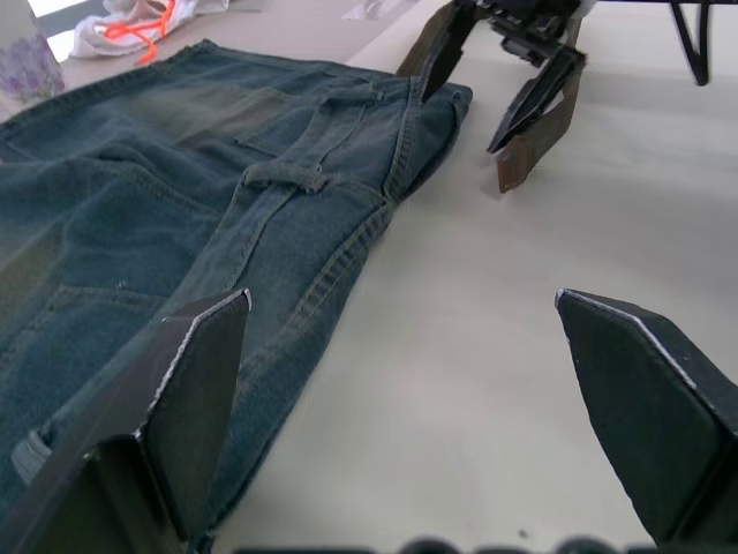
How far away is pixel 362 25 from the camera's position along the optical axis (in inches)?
22.60

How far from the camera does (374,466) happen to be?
180mm

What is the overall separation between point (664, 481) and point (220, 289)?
0.215 metres

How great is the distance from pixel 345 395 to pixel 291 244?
92mm

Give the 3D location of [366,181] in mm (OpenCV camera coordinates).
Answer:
(-3, -59, 288)

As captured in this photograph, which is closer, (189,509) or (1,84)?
(189,509)

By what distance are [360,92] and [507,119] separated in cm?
15.6

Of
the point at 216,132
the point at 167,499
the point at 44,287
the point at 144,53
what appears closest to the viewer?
the point at 167,499

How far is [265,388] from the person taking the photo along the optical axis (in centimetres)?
20.0

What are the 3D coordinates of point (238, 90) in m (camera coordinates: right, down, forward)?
(-0.130, -0.181, 0.445)

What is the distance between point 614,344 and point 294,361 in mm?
153

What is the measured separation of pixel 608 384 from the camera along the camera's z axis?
83 mm

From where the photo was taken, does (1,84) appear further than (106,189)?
Yes

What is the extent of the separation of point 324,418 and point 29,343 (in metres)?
0.171

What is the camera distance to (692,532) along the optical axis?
0.206ft

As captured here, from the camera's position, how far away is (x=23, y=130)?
0.417 meters

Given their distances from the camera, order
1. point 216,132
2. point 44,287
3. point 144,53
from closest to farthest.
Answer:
point 44,287
point 216,132
point 144,53

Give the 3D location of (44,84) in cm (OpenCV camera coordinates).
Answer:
(-33.4, -19.4, 45.8)

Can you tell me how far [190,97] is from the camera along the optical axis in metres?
0.441

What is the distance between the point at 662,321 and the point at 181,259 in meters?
0.258

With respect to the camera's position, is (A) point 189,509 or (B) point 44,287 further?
(B) point 44,287

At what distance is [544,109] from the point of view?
29.0 centimetres

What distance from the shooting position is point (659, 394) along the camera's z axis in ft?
0.225
